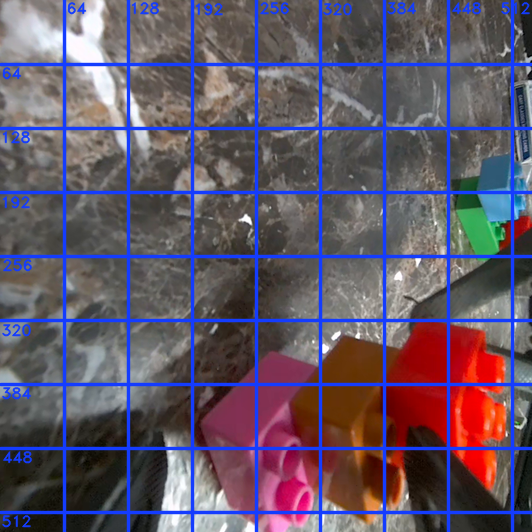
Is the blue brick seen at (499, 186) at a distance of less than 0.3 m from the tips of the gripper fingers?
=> Yes
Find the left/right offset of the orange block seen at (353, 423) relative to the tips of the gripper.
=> 0.018 m right
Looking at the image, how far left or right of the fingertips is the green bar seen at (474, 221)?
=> 0.152 m right
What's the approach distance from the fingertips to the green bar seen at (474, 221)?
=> 0.196 m
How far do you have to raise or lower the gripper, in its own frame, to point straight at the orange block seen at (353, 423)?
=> 0.010 m up
